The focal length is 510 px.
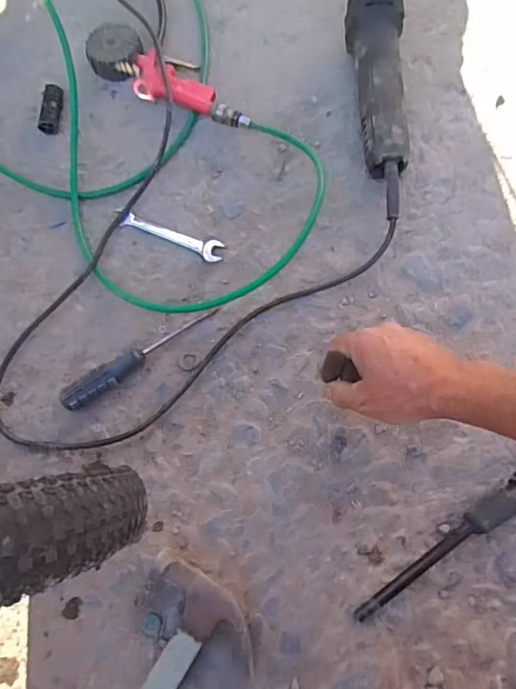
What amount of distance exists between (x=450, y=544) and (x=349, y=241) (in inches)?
13.42

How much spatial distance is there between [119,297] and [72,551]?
40.4cm

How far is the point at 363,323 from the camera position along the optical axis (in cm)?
56.9

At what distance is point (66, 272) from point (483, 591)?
547 millimetres

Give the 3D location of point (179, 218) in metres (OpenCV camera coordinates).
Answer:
(-0.095, -0.151, 0.616)

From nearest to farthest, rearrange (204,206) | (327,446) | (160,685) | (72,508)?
1. (72,508)
2. (160,685)
3. (327,446)
4. (204,206)

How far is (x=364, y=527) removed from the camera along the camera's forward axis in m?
0.501

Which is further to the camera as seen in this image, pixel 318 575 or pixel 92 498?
pixel 318 575

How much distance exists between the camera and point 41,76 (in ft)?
2.294

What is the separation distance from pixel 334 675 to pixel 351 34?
0.727 metres

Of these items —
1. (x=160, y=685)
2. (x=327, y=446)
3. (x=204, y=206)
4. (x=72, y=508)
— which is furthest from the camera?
(x=204, y=206)

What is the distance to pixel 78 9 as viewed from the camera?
0.757 meters

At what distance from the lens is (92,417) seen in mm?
539

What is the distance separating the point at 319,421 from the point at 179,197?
318 mm

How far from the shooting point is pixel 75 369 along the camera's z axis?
555mm

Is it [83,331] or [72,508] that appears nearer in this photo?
[72,508]

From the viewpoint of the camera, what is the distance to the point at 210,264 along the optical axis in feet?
1.956

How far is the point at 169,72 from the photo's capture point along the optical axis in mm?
671

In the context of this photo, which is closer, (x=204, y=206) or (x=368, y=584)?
(x=368, y=584)

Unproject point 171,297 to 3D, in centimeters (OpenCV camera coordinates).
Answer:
(-9.9, -5.4, 58.7)

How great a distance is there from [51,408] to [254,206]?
1.080 feet

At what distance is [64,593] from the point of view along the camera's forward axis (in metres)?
0.478

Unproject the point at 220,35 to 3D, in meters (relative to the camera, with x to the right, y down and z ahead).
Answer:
(-0.053, -0.432, 0.720)
